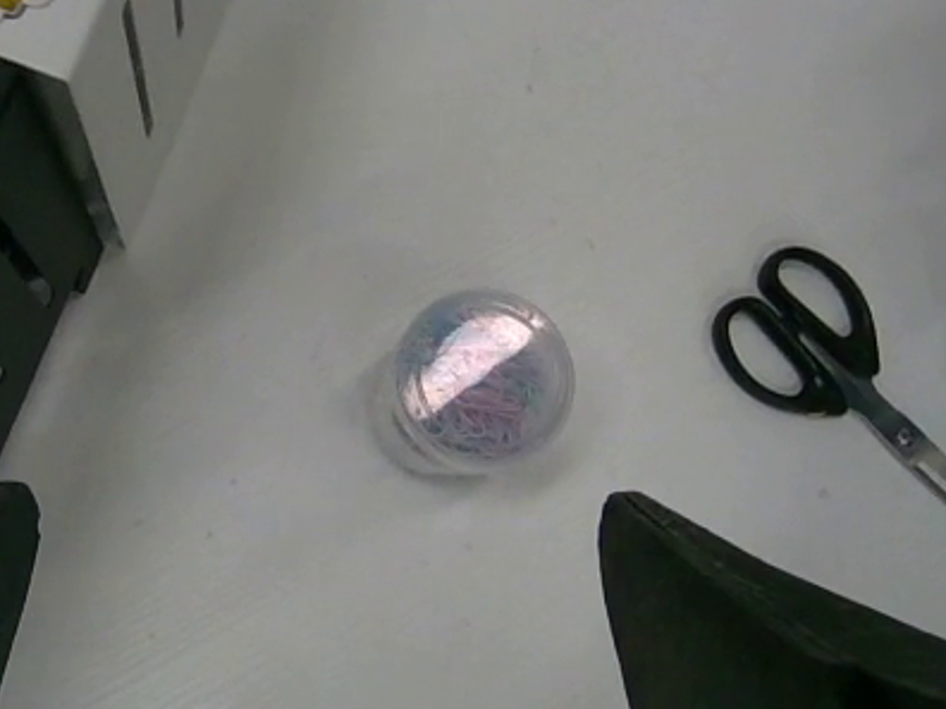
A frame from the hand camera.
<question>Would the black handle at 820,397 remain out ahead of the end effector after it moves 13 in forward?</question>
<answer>No</answer>
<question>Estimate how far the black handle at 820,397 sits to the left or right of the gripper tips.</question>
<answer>Right: 7.4 in</answer>
